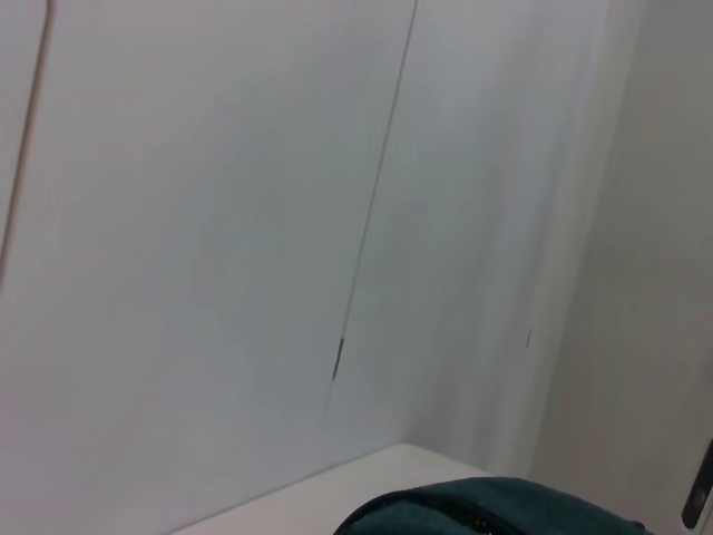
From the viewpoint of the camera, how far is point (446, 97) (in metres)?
0.770

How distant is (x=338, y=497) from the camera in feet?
2.212

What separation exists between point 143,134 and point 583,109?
1107 mm

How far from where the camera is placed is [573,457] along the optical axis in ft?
5.687

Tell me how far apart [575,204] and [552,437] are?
0.637m

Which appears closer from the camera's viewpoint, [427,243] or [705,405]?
[427,243]

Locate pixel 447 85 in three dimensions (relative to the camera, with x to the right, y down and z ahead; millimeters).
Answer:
(110, -209, 765)

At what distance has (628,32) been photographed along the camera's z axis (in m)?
1.534

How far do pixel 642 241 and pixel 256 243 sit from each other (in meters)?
1.371

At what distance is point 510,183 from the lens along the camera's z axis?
1.043m

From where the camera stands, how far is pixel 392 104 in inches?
26.25

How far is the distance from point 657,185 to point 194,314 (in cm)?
145.2

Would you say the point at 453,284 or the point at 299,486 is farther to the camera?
the point at 453,284

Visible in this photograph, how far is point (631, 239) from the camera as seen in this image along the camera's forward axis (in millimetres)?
1669

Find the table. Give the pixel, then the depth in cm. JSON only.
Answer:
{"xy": [334, 488], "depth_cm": 69.3}

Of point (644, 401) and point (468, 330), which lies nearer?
point (468, 330)

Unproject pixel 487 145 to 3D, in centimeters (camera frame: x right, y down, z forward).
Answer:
(18.6, -16.9, 91.7)

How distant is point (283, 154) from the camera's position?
0.534m
